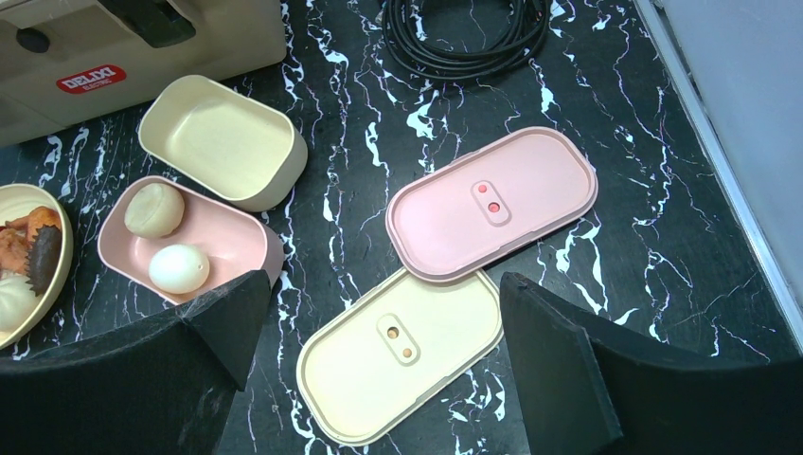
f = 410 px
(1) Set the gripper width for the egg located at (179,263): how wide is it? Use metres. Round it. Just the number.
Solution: 0.05
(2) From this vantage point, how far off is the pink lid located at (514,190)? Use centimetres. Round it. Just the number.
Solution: 37
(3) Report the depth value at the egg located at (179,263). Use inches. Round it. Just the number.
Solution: 15
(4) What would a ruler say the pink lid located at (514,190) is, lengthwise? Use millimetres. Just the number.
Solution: 186
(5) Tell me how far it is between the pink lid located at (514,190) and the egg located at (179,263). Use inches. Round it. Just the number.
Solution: 12
